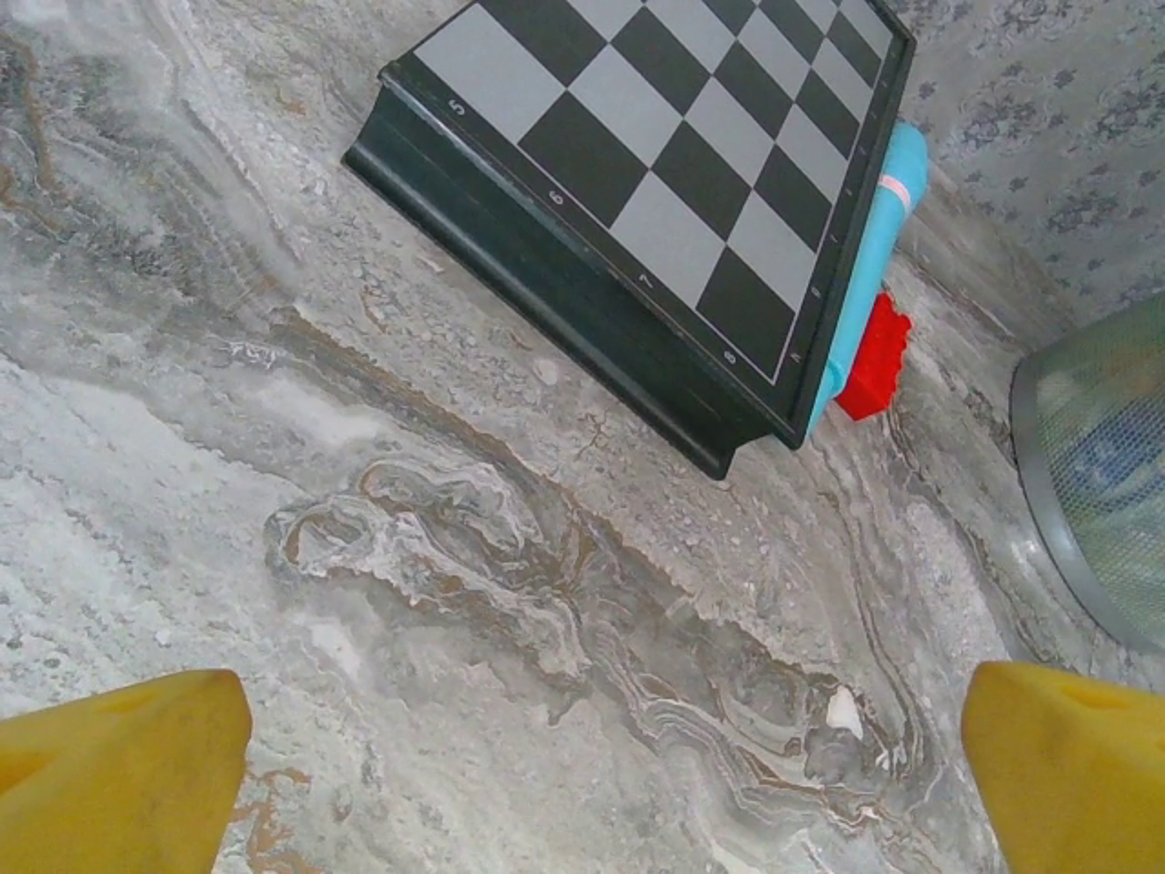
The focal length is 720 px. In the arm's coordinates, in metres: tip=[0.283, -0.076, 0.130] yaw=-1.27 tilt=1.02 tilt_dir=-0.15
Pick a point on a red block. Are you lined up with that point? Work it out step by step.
Red block: pixel (867, 392)
Spot straight below the gripper: (339, 733)
Offset right in the image ~ 0.217 m
Offset up in the image ~ 0.153 m
Image right, in the arm's axes = (cos(yaw), sin(yaw)) = (cos(-1.27), sin(-1.27)) = (0.296, -0.955)
Image up, in the arm's axes = (-sin(yaw), cos(yaw)) = (0.955, 0.296)
Move = offset right * image right + offset up * image up = 0.217 * (0.296, -0.955) + 0.153 * (0.955, 0.296) = (0.210, -0.162) m
Target = tip + move = (0.283, -0.076) + (0.210, -0.162) = (0.493, -0.238) m
Length of the move = sqrt(0.210**2 + (-0.162)**2) = 0.265 m
Lined up (within 0.02 m)? 0.265 >= 0.02, so no
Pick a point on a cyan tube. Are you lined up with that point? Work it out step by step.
Cyan tube: pixel (900, 192)
Spot straight below the gripper: (339, 733)
Offset right in the image ~ 0.238 m
Offset up in the image ~ 0.267 m
Image right, in the arm's axes = (cos(yaw), sin(yaw)) = (cos(-1.27), sin(-1.27)) = (0.296, -0.955)
Image up, in the arm's axes = (-sin(yaw), cos(yaw)) = (0.955, 0.296)
Move = offset right * image right + offset up * image up = 0.238 * (0.296, -0.955) + 0.267 * (0.955, 0.296) = (0.325, -0.148) m
Target = tip + move = (0.283, -0.076) + (0.325, -0.148) = (0.608, -0.224) m
Length of the move = sqrt(0.325**2 + (-0.148)**2) = 0.357 m
Lined up (within 0.02 m)? 0.357 >= 0.02, so no
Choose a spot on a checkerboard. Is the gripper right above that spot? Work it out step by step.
Checkerboard: pixel (694, 137)
Spot straight below the gripper: (339, 733)
Offset right in the image ~ 0.093 m
Offset up in the image ~ 0.217 m
Image right, in the arm's axes = (cos(yaw), sin(yaw)) = (cos(-1.27), sin(-1.27)) = (0.296, -0.955)
Image up, in the arm's axes = (-sin(yaw), cos(yaw)) = (0.955, 0.296)
Move = offset right * image right + offset up * image up = 0.093 * (0.296, -0.955) + 0.217 * (0.955, 0.296) = (0.235, -0.025) m
Target = tip + move = (0.283, -0.076) + (0.235, -0.025) = (0.518, -0.101) m
Length of the move = sqrt(0.235**2 + (-0.025)**2) = 0.236 m
Lined up (within 0.02 m)? 0.236 >= 0.02, so no
